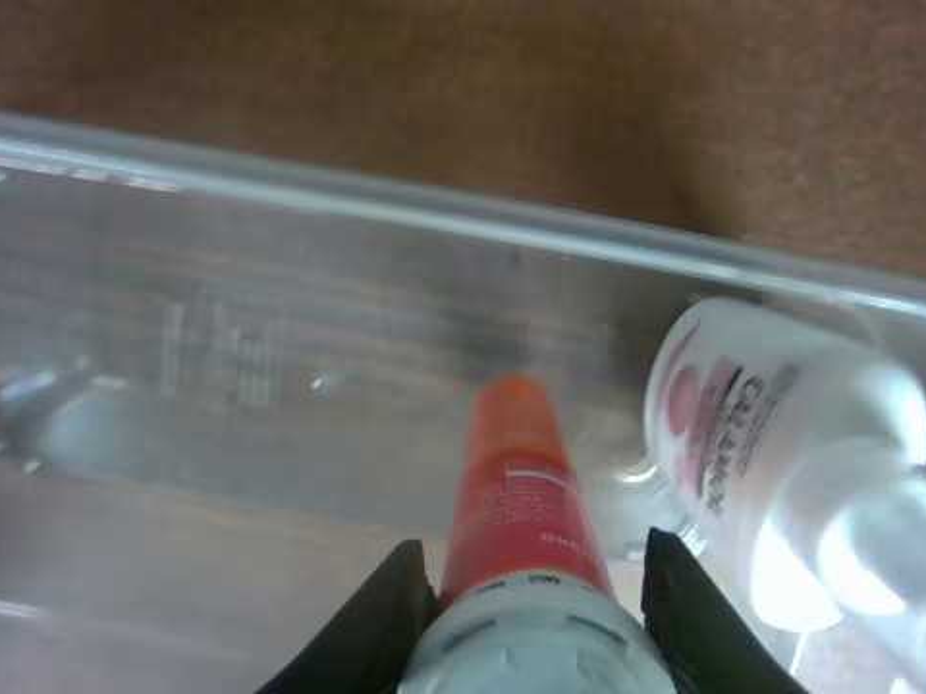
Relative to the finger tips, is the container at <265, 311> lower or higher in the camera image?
In the camera image, the container at <265, 311> appears higher than the finger tips.

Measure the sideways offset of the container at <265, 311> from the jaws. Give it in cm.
Around 9 cm to the left.

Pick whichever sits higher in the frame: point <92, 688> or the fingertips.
The fingertips are higher in the frame.

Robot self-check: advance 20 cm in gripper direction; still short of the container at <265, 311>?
no

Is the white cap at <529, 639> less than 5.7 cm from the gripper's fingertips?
yes

